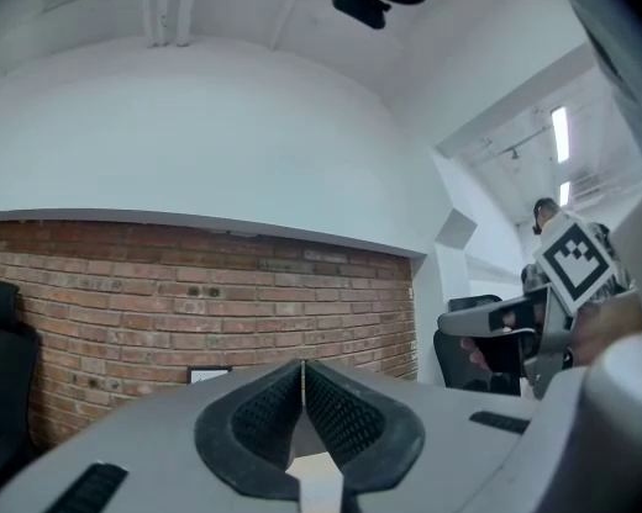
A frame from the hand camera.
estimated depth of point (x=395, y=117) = 141 centimetres.
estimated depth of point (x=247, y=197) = 59 centimetres.
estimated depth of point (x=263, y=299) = 66 centimetres.
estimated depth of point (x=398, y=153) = 121 centimetres.
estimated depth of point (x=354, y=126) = 106 centimetres.
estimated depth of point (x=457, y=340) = 79 centimetres.
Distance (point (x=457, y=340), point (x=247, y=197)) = 114 centimetres.
